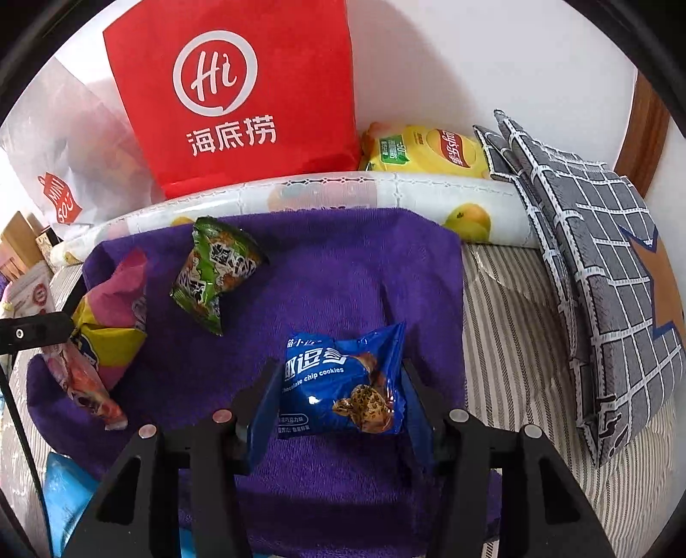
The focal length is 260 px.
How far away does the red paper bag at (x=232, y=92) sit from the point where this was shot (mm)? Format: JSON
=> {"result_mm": 153}
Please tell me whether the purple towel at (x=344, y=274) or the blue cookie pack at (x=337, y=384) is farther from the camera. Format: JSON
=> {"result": "purple towel"}
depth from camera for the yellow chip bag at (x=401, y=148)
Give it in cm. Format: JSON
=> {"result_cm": 22.7}
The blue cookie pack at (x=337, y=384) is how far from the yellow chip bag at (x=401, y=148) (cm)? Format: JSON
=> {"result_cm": 23.0}
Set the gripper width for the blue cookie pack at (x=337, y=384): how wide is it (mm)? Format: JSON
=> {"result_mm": 49}
